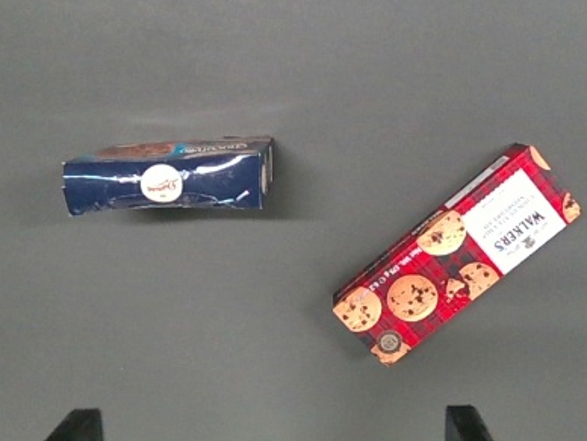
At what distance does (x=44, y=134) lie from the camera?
52.2 cm

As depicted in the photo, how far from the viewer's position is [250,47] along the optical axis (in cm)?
49.7

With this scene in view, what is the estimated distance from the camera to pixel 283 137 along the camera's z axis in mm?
520

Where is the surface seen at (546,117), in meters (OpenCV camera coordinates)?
(0.226, -0.092, 0.514)

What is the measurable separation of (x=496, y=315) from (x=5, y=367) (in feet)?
1.607

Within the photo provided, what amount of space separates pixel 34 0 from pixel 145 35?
0.095 metres

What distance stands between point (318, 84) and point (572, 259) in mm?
294

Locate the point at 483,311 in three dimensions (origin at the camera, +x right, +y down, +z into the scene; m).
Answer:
(0.186, 0.089, 0.568)

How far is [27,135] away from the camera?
523 mm

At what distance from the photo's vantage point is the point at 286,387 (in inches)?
23.40

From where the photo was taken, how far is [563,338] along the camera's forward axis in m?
0.574

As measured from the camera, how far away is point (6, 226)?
1.807 ft

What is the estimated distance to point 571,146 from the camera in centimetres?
52.0

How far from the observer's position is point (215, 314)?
573 mm

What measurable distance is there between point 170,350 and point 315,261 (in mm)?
171

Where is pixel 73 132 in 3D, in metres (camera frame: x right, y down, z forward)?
(-0.193, -0.077, 0.521)

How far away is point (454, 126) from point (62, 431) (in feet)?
1.468

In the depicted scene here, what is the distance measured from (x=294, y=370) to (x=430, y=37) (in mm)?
340
